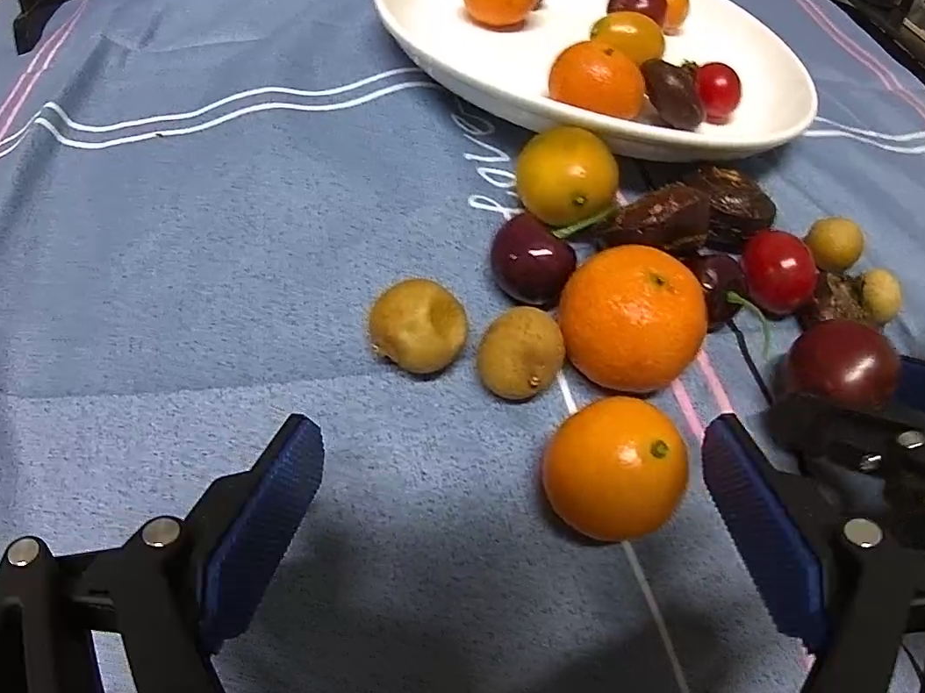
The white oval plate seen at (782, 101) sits 27 centimetres from the camera.
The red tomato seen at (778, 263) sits 18 centimetres from the camera.
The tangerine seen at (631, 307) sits 15 centimetres from the camera.
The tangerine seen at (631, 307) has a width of 4 centimetres.
